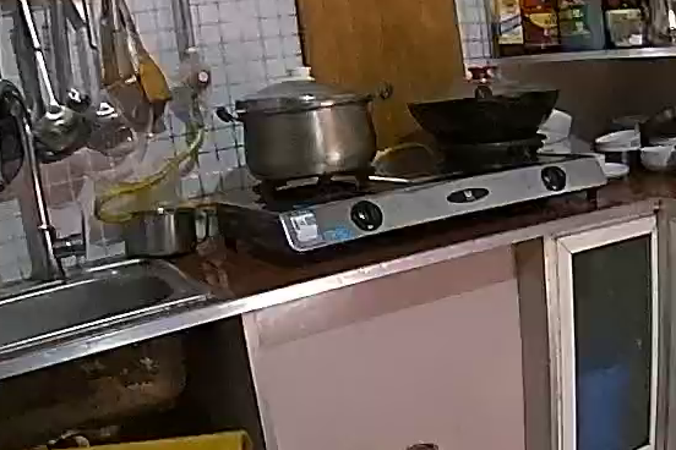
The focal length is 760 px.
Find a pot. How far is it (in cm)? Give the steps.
Location: (304, 129)
Opposite edges: (302, 78), (302, 180)
Size in pixels = 180 − 78 = 102 px
Physical size ≈ 18.1 cm
Depth = focal length × physical size ÷ size in pixels = 760 × 18.1 ÷ 102 = 134.9 cm
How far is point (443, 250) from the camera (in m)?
1.21
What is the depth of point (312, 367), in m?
1.21
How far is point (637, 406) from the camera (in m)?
1.57
